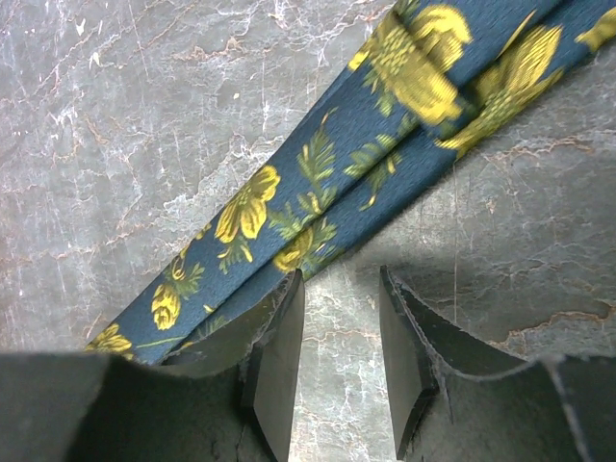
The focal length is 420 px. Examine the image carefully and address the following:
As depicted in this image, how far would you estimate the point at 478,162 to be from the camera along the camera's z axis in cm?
12.8

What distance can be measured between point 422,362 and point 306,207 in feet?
0.274

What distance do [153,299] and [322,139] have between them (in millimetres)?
119

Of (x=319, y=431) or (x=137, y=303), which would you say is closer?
(x=319, y=431)

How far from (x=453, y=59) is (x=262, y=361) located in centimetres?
9.2

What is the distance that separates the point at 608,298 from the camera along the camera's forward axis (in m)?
0.109

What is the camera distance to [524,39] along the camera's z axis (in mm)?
106

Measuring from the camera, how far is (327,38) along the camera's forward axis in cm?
15.7

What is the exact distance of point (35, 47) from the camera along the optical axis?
304 millimetres

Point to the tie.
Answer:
[324,192]

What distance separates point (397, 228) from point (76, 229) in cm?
24.0

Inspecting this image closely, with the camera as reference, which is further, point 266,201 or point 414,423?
point 266,201

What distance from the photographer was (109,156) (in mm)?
261

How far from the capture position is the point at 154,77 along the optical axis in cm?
22.5

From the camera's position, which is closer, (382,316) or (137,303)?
(382,316)

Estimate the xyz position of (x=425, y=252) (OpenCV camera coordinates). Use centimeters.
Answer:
(4.1, 0.8, 14.2)

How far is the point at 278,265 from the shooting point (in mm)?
166

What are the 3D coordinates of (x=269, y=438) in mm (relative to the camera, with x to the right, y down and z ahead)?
(-7, 42, 84)
